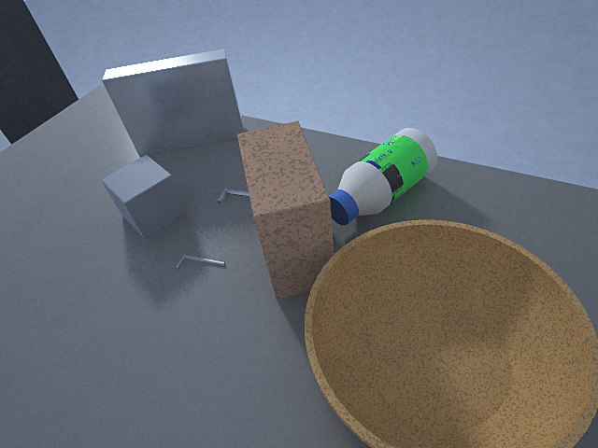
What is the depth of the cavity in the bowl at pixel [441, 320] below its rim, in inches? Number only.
2

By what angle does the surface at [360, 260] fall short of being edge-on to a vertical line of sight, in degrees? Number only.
23

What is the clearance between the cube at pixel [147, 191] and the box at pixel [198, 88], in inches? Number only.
3

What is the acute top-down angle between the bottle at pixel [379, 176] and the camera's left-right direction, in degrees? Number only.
42

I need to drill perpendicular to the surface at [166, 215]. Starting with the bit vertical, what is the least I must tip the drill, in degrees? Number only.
90

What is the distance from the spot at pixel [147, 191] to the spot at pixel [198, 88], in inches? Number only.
6

